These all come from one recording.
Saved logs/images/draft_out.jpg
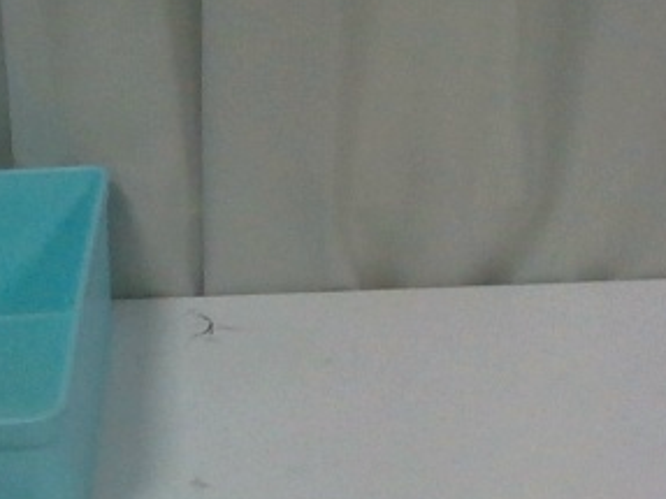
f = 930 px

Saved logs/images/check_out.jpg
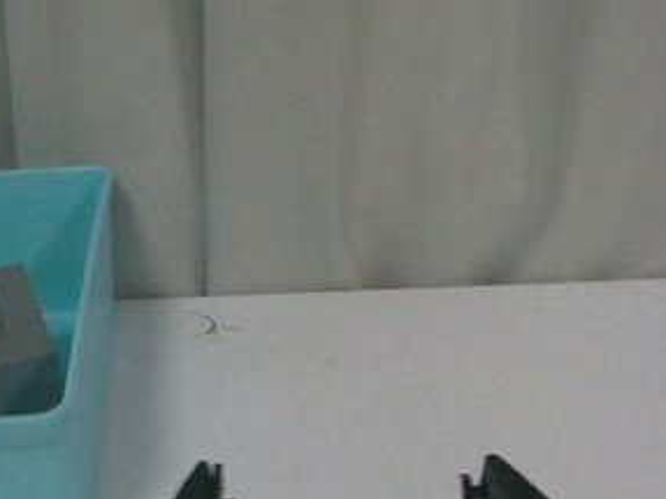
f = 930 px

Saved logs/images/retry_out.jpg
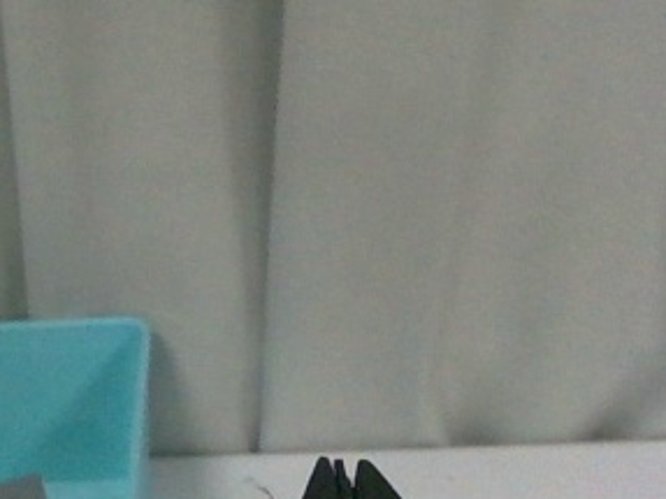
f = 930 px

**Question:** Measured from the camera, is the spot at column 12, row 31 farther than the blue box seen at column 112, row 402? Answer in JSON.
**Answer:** {"result": false}

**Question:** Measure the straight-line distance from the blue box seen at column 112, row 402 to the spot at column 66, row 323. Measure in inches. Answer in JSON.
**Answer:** {"result_in": 1.9}

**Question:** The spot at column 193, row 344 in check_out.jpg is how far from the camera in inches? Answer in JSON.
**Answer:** {"result_in": 22.2}

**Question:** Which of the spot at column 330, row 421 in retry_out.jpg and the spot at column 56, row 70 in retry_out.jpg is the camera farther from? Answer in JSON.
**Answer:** {"result": "spot at column 330, row 421 in retry_out.jpg"}

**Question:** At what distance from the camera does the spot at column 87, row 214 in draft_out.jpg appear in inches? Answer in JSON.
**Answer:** {"result_in": 21.7}

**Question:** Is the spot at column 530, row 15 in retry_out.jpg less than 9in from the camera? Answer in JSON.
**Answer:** {"result": false}

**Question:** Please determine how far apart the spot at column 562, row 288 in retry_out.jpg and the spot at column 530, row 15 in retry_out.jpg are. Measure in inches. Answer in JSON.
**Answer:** {"result_in": 5.8}

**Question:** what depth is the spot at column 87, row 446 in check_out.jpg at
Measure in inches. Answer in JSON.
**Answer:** {"result_in": 16.2}

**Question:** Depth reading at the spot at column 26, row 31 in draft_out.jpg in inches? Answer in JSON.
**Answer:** {"result_in": 19.5}

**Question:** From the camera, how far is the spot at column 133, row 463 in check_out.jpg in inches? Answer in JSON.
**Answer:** {"result_in": 18.6}

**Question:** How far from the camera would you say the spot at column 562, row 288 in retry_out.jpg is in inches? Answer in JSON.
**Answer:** {"result_in": 18.3}

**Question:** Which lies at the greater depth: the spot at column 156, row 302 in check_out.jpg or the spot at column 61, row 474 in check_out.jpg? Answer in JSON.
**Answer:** {"result": "spot at column 156, row 302 in check_out.jpg"}

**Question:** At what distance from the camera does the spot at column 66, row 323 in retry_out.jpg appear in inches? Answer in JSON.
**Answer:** {"result_in": 16.6}

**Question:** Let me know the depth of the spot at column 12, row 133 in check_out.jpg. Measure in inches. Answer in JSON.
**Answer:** {"result_in": 21.3}

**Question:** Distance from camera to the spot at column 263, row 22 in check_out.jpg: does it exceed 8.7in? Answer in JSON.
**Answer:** {"result": true}

